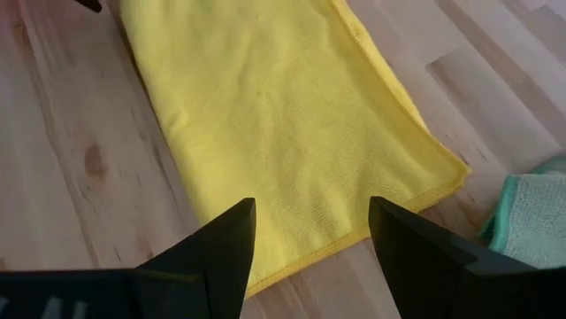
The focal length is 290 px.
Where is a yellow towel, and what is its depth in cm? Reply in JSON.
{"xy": [295, 132], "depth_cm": 23.8}
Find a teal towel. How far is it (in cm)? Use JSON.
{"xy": [523, 233], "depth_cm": 16.3}
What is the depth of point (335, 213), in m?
0.217
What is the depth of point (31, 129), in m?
0.269
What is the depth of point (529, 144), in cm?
21.3
